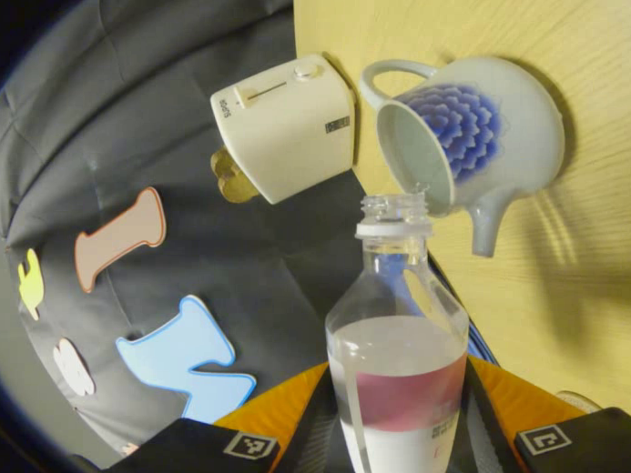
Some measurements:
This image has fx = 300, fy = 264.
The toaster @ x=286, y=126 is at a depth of 31.2 cm.
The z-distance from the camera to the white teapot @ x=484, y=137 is 8.8 cm.
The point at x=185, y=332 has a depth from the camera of 53.7 cm.
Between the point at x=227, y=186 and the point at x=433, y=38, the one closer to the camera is the point at x=433, y=38.
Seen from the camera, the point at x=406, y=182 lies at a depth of 13.6 cm.
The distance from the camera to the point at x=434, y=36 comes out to 12.7 cm.
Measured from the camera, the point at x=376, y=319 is 10.8 cm away.
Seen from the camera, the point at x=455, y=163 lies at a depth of 9.0 cm.
